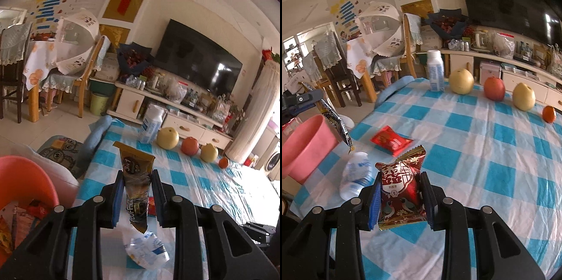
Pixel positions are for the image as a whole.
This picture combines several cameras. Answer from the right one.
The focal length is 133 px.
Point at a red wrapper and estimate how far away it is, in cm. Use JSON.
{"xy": [391, 141], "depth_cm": 24.3}
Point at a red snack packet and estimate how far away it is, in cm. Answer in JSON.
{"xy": [400, 189], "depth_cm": 10.1}
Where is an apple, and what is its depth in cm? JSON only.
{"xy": [494, 88], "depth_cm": 28.6}
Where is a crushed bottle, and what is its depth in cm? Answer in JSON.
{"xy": [356, 174], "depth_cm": 21.1}
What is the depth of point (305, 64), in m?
1.154
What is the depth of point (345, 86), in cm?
145.8
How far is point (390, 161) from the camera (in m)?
0.243
